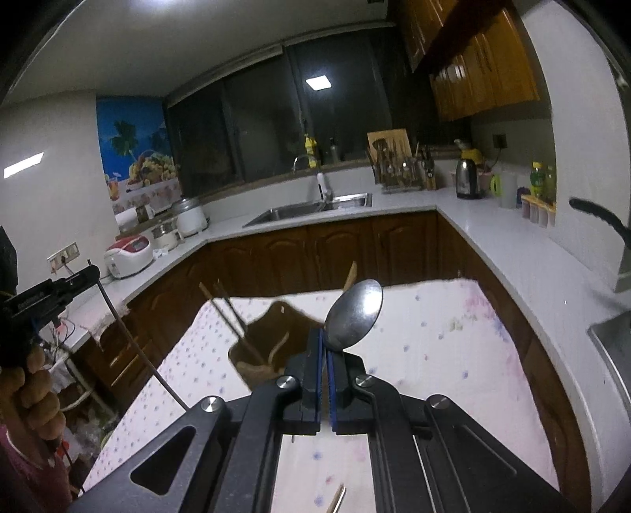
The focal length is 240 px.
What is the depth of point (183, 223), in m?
1.684
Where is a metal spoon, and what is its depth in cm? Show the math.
Position in the image: (353, 314)
Edges: (328, 348), (377, 282)
Span in pixels = √((377 − 328)² + (348 − 282)²) = 82 px
Real span ≈ 3.6 cm
Depth = focal length × real span ÷ span in pixels = 240 × 3.6 ÷ 82 = 10.5 cm
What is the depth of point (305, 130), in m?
1.824
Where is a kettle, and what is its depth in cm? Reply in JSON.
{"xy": [467, 186], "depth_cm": 116.8}
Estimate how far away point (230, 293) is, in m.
1.706
